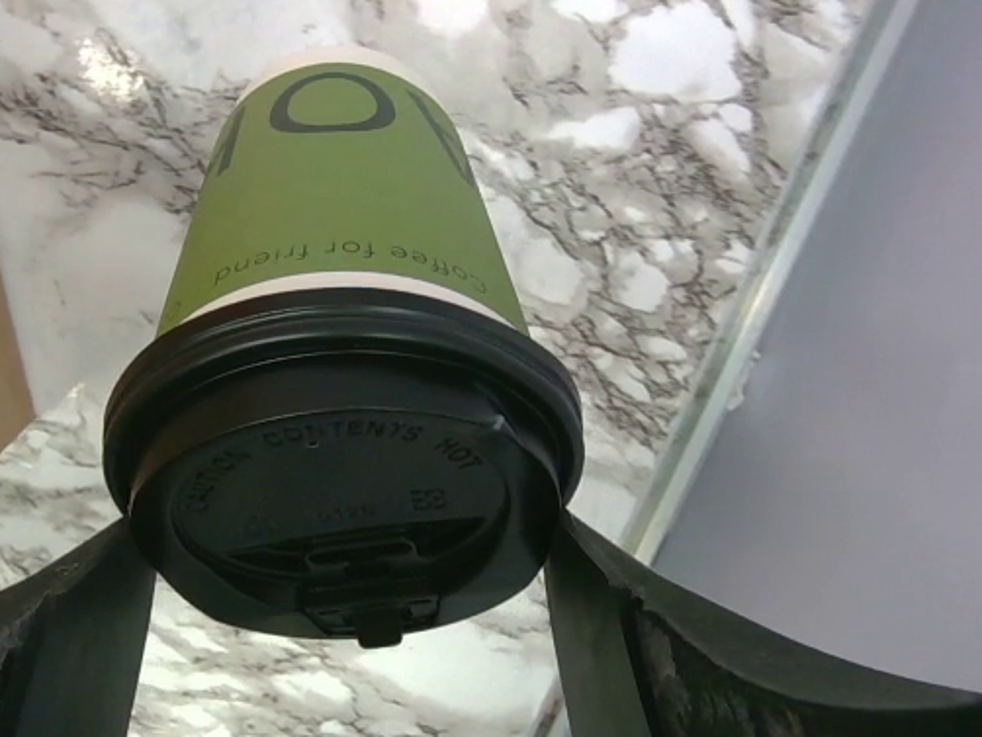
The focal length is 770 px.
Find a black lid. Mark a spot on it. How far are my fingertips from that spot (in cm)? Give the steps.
Where the fingertips would meet: at (351, 534), depth ≈ 14.9 cm
Black lid: at (341, 462), depth ≈ 12.0 cm
Forward = object depth − fingertip depth = 12.0 − 14.9 = -2.9 cm
Right of the fingertips ≈ 0.0 cm
Down from the fingertips ≈ -1.5 cm
Distance = √(forward² + right² + down²) = √((-2.9)² + 0.0² + (-1.5)²) = 3.3 cm
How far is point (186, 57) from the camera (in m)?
0.307
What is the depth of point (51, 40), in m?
0.301
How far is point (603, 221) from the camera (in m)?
0.343
